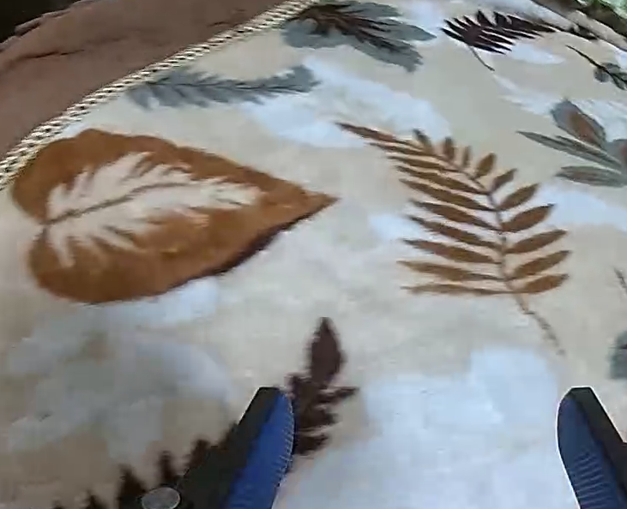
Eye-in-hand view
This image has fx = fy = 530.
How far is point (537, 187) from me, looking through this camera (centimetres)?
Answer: Its depth is about 33.1 centimetres.
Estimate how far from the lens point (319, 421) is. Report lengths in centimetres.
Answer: Depth: 20.4 centimetres.
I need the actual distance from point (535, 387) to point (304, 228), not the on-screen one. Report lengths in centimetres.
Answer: That's roughly 13.5 centimetres.
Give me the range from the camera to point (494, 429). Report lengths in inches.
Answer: Depth: 8.0 inches.
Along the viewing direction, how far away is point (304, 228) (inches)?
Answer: Close to 10.4 inches.
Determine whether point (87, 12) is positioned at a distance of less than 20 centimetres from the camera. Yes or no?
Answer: No
